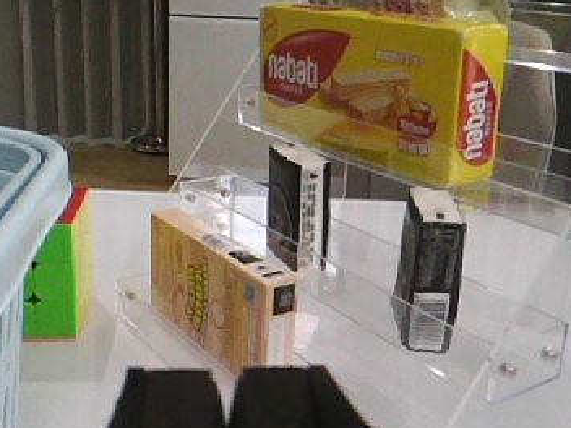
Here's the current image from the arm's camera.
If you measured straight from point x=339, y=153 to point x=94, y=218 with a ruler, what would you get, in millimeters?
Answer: roughly 367 mm
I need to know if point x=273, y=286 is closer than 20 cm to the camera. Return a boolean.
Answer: false
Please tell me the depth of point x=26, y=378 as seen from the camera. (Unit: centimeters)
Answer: 51.9 cm from the camera.
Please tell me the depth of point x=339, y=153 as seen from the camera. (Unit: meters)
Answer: The depth is 0.545 m.
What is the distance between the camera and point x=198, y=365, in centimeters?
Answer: Maybe 54.6 cm.
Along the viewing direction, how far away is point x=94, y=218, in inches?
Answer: It's roughly 32.4 in from the lens.
